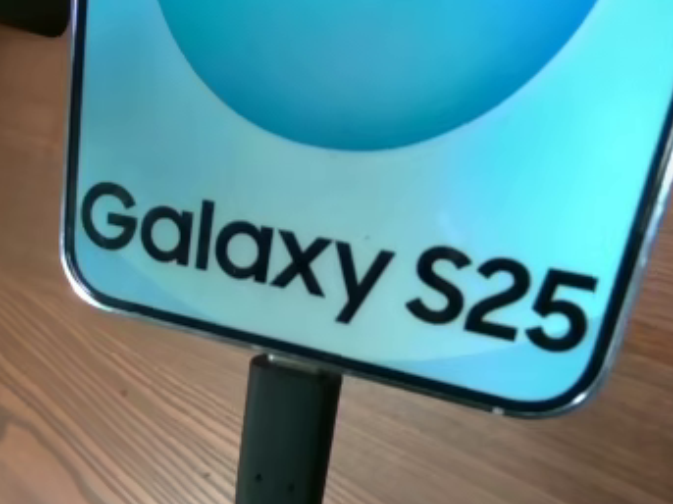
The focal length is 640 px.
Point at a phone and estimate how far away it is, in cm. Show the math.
Pixel: (371, 153)
Edges: (65, 196), (664, 196)
Size in the image = 664 - 65 = 599 px
Real size ≈ 6.9 cm
Depth = focal length × real size / size in the image = 640 × 6.9 / 599 = 7.4 cm
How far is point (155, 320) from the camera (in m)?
0.084
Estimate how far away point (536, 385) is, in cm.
6.9
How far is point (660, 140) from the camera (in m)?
0.061
